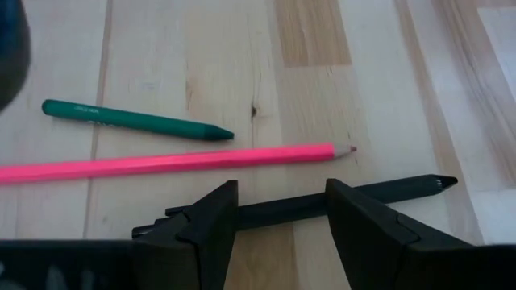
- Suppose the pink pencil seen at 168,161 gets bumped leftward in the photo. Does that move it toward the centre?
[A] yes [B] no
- B
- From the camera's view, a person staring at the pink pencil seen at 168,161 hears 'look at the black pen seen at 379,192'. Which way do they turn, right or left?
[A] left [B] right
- B
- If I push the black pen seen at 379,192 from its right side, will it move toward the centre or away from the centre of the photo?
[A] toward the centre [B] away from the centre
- A
